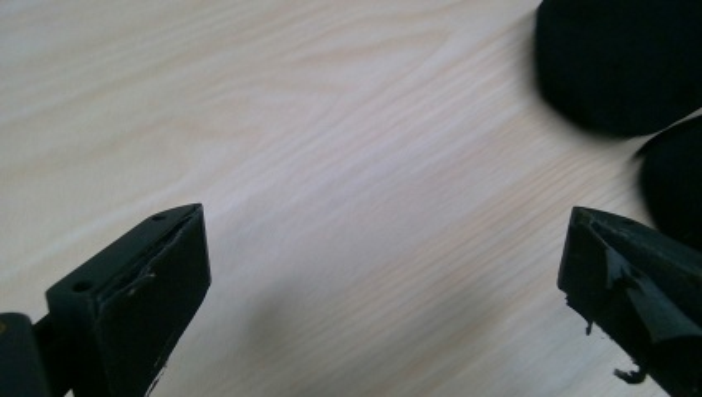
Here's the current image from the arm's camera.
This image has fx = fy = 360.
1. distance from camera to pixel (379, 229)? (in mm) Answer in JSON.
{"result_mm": 125}
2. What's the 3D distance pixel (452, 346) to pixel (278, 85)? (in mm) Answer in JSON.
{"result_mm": 119}
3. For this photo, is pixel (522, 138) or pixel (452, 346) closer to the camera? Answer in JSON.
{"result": "pixel (452, 346)"}
